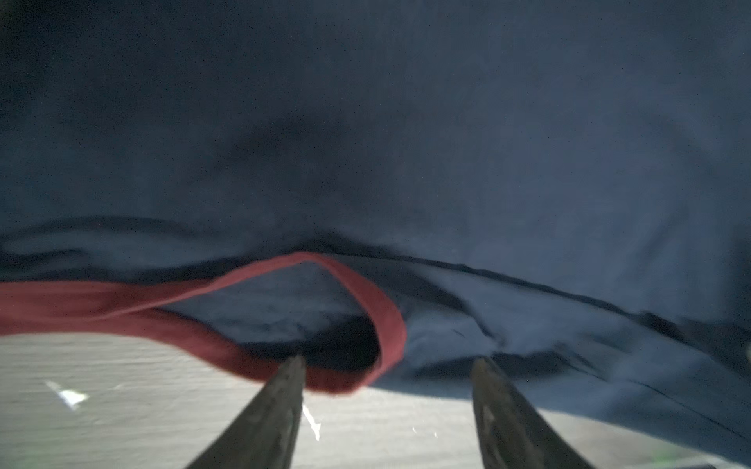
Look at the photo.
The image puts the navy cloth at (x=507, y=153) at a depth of 17 cm.
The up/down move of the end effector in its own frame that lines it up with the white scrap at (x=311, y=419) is 11 cm down.
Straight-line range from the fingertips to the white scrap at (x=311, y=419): 13 cm.
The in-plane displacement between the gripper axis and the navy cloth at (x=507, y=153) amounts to 8 cm to the right and 5 cm up.
